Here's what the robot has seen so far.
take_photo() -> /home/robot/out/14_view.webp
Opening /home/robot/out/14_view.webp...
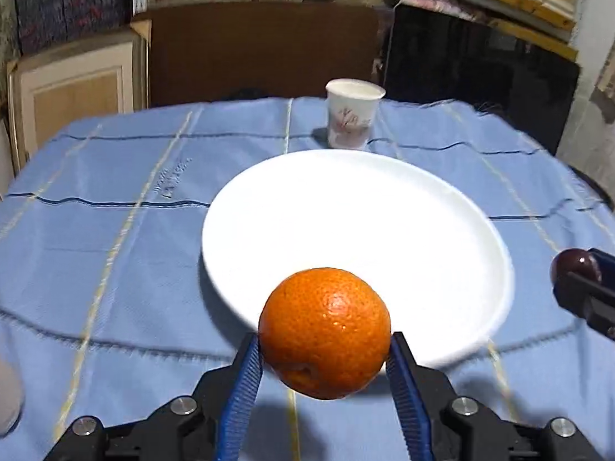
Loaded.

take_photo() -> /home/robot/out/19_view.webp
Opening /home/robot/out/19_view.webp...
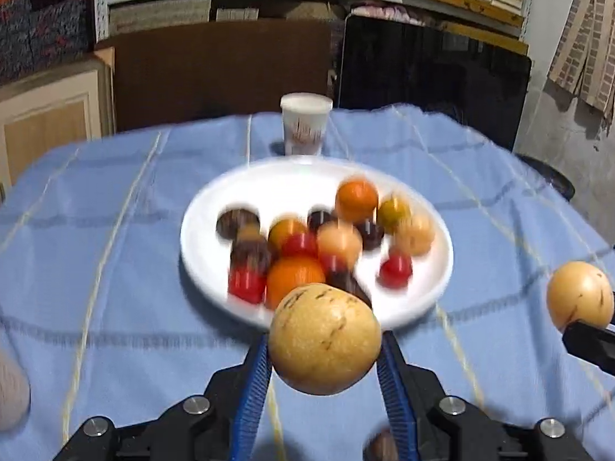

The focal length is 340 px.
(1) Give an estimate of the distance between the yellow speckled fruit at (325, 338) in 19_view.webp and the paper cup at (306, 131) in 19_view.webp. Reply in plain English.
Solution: Between the yellow speckled fruit at (325, 338) in 19_view.webp and the paper cup at (306, 131) in 19_view.webp, the distance is 0.400 m.
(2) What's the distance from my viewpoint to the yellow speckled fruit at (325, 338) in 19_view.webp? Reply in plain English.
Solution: The distance between the lens and the yellow speckled fruit at (325, 338) in 19_view.webp is 0.097 m.
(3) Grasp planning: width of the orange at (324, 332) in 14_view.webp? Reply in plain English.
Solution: Side to side, the width of the orange at (324, 332) in 14_view.webp is about 0.043 m.
